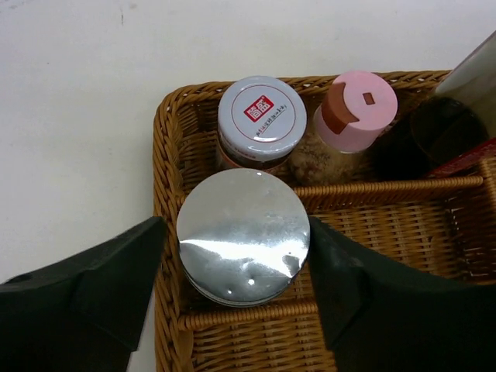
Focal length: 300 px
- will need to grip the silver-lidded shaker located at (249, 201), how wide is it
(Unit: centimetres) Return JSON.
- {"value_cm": 5.5}
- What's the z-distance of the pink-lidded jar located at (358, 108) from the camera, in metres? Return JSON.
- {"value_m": 0.197}
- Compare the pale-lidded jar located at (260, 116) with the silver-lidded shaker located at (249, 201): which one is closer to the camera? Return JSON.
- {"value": "silver-lidded shaker"}
